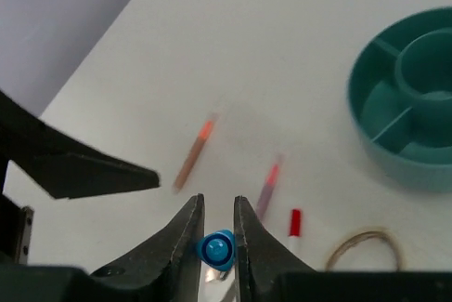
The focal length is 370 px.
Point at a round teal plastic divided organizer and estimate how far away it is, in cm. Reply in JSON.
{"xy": [430, 126], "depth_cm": 30.7}
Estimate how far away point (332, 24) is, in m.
0.48
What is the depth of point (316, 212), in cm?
39.9
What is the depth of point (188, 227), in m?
0.11
